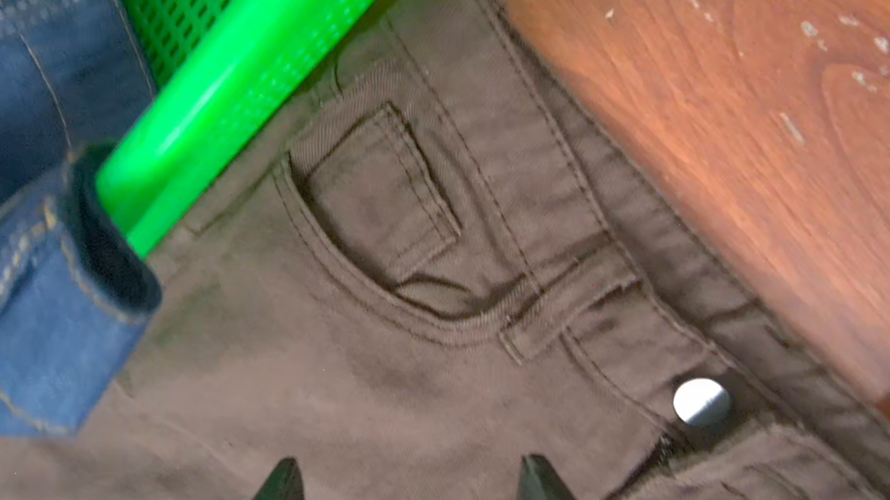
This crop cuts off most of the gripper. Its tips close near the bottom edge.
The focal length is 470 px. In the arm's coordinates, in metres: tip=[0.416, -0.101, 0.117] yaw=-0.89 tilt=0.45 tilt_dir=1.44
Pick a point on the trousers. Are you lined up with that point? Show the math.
Trousers: at (445, 296)
Going straight down, the gripper lands at: (505, 321)
Error right in the picture ≈ -0.025 m
Error up in the picture ≈ 0.007 m
Picture right, in the arm's axes = (cos(yaw), sin(yaw)) = (cos(-0.89), sin(-0.89)) = (0.629, -0.777)
Picture up, in the arm's axes = (-sin(yaw), cos(yaw)) = (0.777, 0.629)
Move = error right · picture right + error up · picture up = -0.025 · (0.629, -0.777) + 0.007 · (0.777, 0.629) = (-0.010, 0.024) m
Goal = tip + move = (0.416, -0.101) + (-0.010, 0.024) = (0.406, -0.077) m
Distance to move = √((-0.010)² + 0.024²) = 0.026 m
Lined up (within 0.02 m)? 0.026 ≥ 0.02, so no
